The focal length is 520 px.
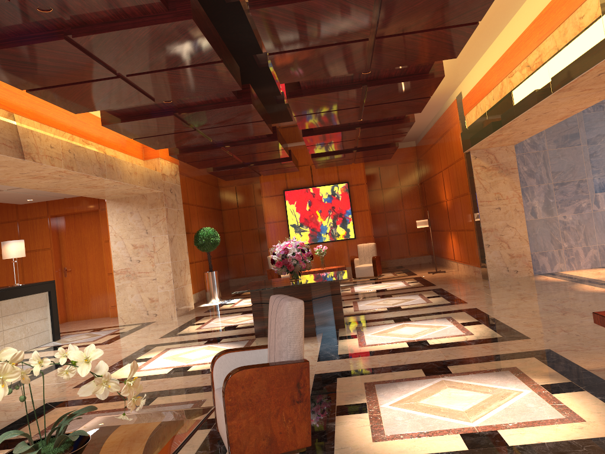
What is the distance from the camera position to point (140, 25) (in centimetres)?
439

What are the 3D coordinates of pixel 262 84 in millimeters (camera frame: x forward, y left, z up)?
(9366, 724, 2167)

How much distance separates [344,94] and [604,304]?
14.6 feet

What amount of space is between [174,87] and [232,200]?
1233 cm

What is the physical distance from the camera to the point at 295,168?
14367mm

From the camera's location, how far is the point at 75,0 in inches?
158

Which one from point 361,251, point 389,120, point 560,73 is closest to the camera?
point 560,73

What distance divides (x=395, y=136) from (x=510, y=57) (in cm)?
361

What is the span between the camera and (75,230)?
13.3 metres

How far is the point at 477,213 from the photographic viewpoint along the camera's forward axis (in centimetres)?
1106

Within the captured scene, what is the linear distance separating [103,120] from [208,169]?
5775 millimetres

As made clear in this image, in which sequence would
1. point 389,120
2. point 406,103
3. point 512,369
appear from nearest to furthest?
point 512,369 < point 406,103 < point 389,120

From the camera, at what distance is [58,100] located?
19.8ft

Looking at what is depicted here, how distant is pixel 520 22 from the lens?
24.4 ft

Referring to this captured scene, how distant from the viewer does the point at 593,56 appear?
5.36 metres

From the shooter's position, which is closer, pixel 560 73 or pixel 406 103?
pixel 560 73

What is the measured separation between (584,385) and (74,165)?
22.7 ft

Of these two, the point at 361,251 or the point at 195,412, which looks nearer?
the point at 195,412

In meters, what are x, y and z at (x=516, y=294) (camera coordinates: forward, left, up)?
(8.68, -3.54, -1.46)

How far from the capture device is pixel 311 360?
19.0ft

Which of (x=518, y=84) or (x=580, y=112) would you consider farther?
(x=580, y=112)

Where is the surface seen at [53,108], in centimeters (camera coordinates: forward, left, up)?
(795, 378, 148)

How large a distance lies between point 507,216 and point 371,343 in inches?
231
